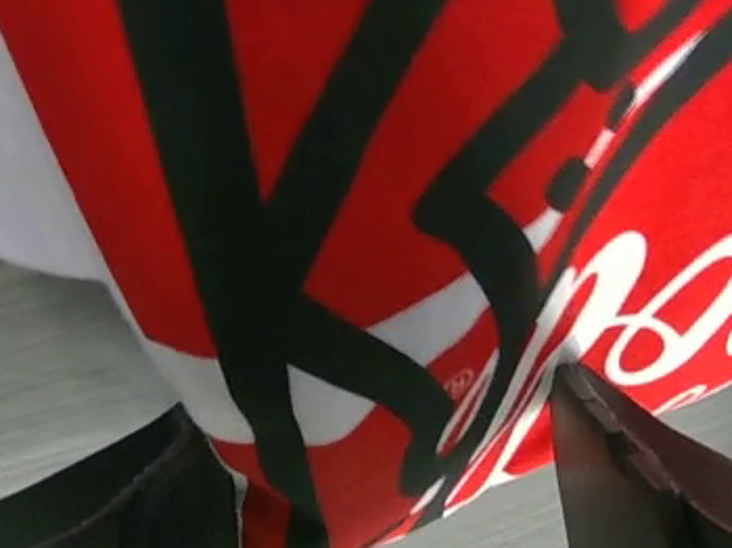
the spot at pixel column 620, row 415 depth estimate: 110 millimeters
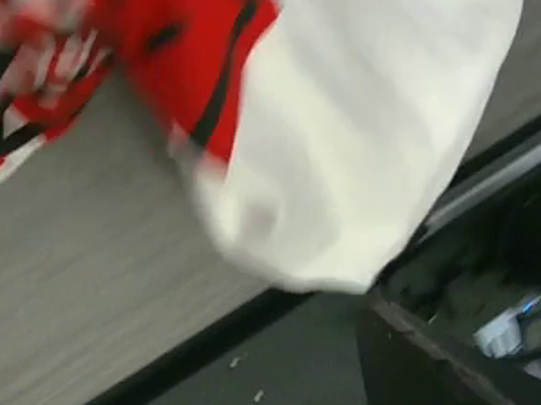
the spot at pixel column 505, row 208 depth estimate: 423 millimeters
